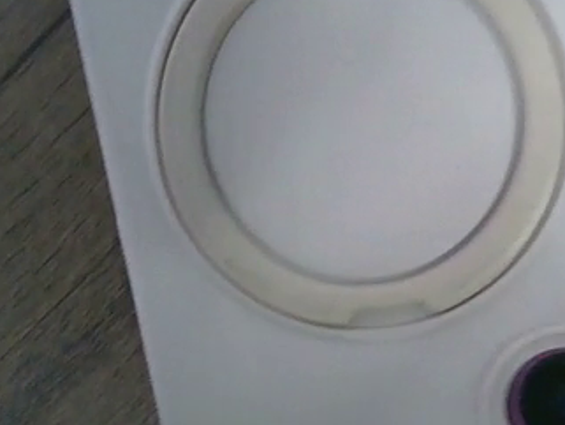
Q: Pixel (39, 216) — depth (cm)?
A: I'd say 12.1 cm.
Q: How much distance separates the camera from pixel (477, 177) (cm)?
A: The camera is 9.1 cm from pixel (477, 177).
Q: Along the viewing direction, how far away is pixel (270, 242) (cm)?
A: The camera is 9.9 cm from pixel (270, 242).
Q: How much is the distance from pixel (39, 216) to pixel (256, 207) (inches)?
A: It comes to 1.7 in.
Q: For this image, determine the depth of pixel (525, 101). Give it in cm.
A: Roughly 8.8 cm from the viewpoint.
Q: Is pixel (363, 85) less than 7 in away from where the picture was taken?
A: Yep.
